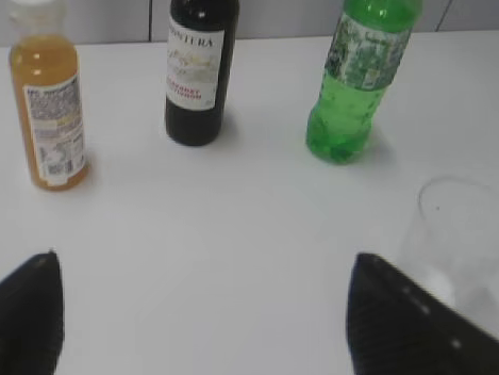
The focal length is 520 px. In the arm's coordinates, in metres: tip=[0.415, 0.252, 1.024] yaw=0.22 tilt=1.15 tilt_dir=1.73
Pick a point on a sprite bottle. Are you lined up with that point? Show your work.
Sprite bottle: at (361, 56)
Spot straight below the gripper: below the image
Offset right in the image ≈ 0.148 m
Offset up in the image ≈ 0.297 m
Image right, in the arm's axes = (cos(yaw), sin(yaw)) = (cos(0.22), sin(0.22)) = (0.976, 0.218)
Image up, in the arm's axes = (-sin(yaw), cos(yaw)) = (-0.218, 0.976)
Move = offset right × image right + offset up × image up = 0.148 × (0.976, 0.218) + 0.297 × (-0.218, 0.976) = (0.080, 0.322) m
Target = tip + move = (0.415, 0.252) + (0.080, 0.322) = (0.495, 0.574) m
Length of the move = √(0.080² + 0.322²) = 0.332 m
Lined up (within 0.02 m)? 0.332 ≥ 0.02, so no
